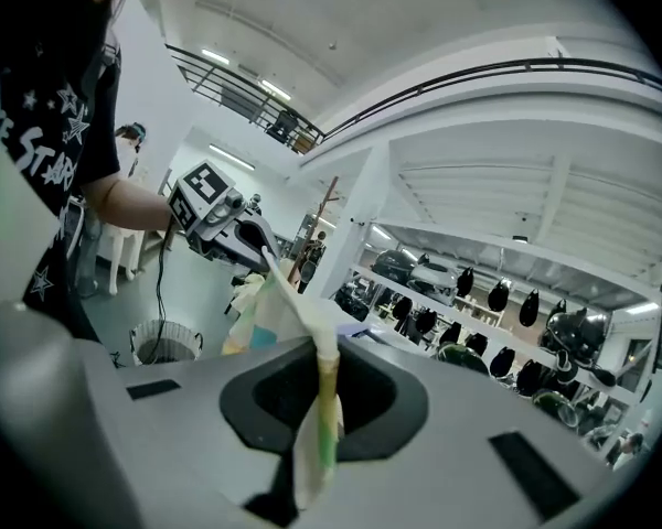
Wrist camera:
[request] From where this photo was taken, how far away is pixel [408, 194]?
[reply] 243.3 cm
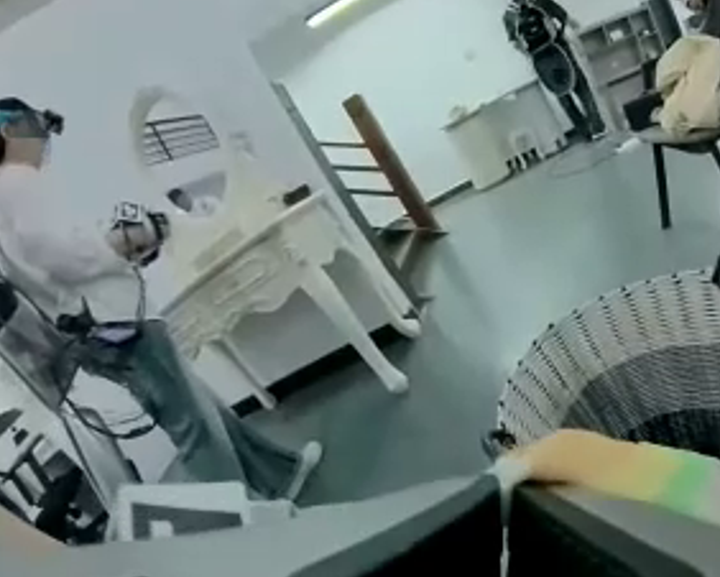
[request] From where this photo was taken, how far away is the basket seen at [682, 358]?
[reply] 46.5 cm
